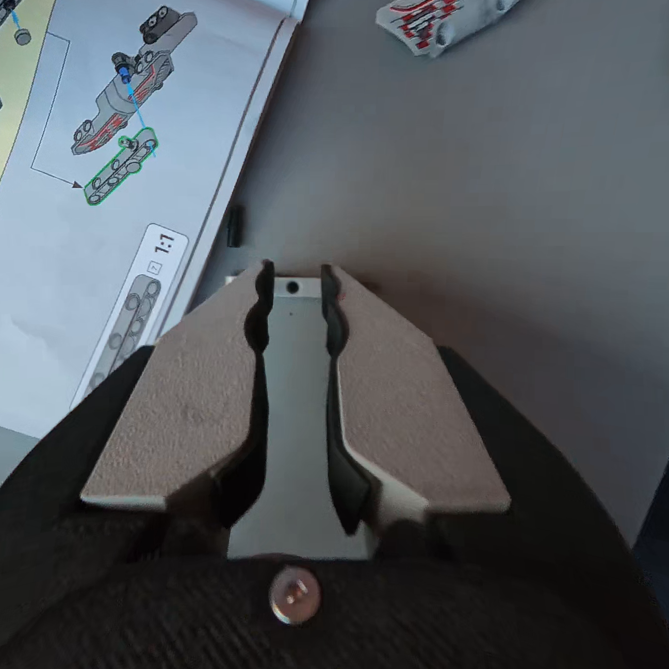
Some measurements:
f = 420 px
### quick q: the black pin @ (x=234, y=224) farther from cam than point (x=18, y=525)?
yes

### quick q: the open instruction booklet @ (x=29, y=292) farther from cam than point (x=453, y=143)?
no

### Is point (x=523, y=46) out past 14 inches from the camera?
no

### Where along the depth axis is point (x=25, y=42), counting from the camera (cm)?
13.9 centimeters

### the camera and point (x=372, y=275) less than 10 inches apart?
yes

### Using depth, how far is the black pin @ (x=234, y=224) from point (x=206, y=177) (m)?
0.021 meters

